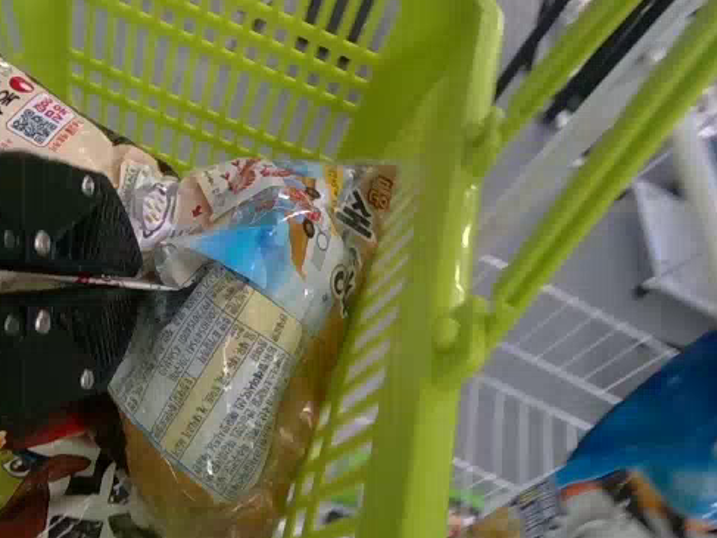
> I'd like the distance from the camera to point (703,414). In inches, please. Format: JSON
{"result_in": 11.9}
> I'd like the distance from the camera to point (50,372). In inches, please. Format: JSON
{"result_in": 5.1}
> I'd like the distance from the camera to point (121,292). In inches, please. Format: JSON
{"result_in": 6.1}
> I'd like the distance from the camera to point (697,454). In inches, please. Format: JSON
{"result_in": 11.7}
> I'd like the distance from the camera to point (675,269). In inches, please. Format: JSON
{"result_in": 78.0}
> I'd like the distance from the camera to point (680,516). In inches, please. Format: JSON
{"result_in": 11.6}
